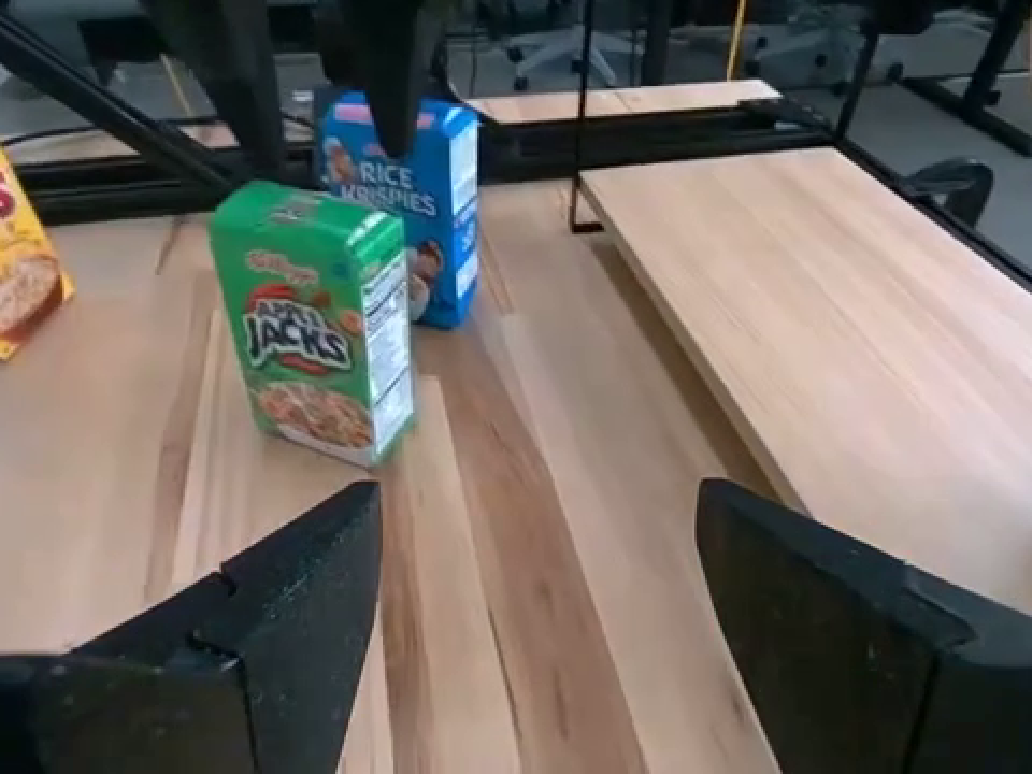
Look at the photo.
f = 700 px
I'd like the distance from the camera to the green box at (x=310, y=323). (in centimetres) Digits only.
29.7
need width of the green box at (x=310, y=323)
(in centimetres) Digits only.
8.2
